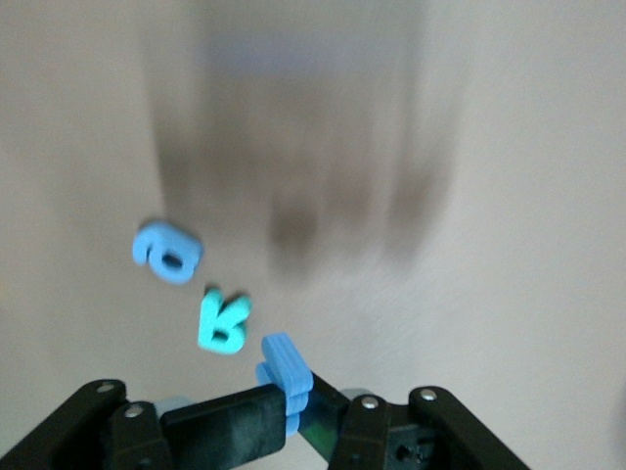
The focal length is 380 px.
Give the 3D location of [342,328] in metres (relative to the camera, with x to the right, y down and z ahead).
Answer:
(0.014, 0.048, 0.203)

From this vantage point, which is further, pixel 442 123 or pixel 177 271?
pixel 177 271

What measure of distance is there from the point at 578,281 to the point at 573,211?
0.036 m

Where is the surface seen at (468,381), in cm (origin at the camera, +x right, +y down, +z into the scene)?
(8.3, 7.8, 20.7)

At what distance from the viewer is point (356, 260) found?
0.608 ft

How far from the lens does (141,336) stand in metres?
0.224

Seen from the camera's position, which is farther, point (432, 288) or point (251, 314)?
point (251, 314)

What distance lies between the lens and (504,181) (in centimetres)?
16.1

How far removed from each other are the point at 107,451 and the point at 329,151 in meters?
0.129

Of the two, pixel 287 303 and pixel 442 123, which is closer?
pixel 442 123

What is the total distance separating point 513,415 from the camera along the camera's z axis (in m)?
0.212

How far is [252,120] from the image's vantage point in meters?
0.164

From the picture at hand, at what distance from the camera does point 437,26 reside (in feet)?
0.463

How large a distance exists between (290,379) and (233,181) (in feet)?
0.313

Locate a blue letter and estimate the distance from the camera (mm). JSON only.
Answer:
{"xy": [284, 366], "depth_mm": 127}

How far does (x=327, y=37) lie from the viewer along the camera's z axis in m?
0.147

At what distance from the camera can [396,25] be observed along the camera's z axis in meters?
0.143

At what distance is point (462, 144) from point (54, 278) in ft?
0.743
